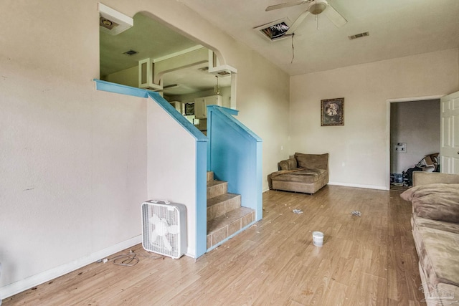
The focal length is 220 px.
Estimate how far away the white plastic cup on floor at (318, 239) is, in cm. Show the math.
Opposite edges: (318, 231), (318, 246)
True size ≈ 17.1 cm
Size in the image = 246 - 231 = 15 px
Depth = focal length * true size / size in the image = 220 * 17.1 / 15 = 250.8 cm
